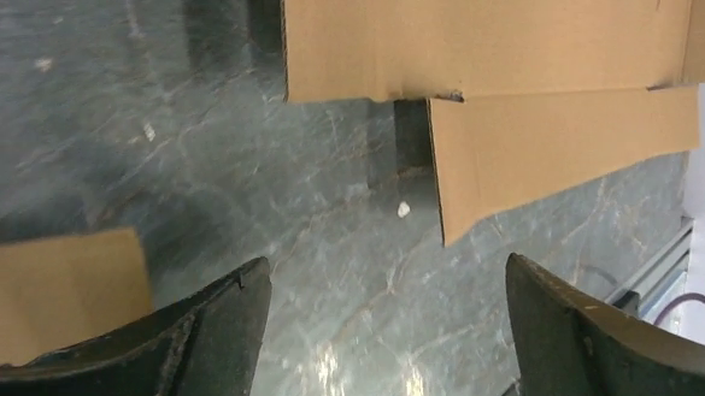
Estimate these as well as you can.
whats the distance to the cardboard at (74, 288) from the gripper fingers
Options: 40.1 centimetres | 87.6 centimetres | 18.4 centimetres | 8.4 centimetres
8.4 centimetres
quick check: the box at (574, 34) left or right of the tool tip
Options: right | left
right
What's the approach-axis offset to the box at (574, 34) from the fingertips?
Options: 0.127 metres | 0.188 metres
0.188 metres
